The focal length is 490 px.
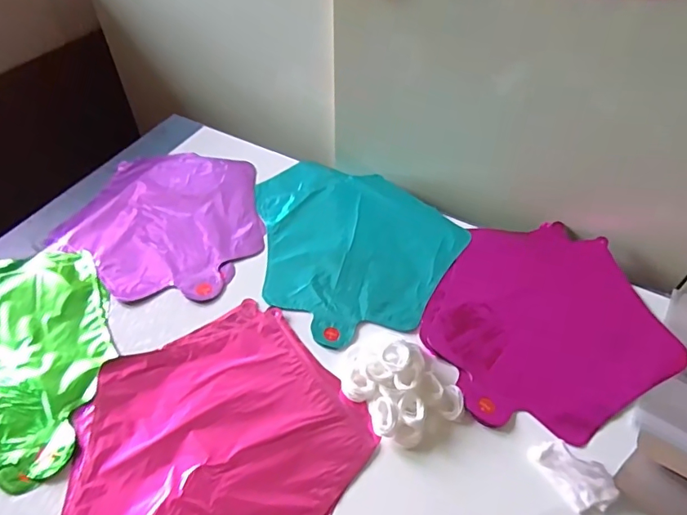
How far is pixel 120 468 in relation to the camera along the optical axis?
0.40 m

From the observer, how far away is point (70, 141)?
1.10m

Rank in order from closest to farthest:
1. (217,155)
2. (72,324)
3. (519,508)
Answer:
(519,508) → (72,324) → (217,155)

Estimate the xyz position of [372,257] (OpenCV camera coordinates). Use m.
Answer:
(0.032, 0.000, 0.554)

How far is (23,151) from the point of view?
1.02m

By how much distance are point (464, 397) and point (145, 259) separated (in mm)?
368

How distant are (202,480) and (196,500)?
0.049 feet

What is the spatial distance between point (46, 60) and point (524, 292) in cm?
100.6

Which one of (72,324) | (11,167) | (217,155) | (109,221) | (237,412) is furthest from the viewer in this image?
(11,167)

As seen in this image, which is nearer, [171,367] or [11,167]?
[171,367]

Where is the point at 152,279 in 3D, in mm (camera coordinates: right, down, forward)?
(-203, 23, 530)

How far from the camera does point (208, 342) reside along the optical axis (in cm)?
47.8

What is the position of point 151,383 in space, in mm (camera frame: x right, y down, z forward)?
(-172, 113, 448)

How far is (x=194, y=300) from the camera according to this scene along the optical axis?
0.51 m

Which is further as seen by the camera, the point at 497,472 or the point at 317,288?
the point at 317,288

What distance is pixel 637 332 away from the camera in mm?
486

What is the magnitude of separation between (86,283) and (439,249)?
382mm

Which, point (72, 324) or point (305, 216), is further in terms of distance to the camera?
point (305, 216)

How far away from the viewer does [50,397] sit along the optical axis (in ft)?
1.42

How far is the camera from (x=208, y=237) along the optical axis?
569 mm

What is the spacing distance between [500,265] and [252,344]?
11.14 inches

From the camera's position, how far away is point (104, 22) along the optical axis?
88.2 cm

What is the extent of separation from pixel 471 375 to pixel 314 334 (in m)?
0.15
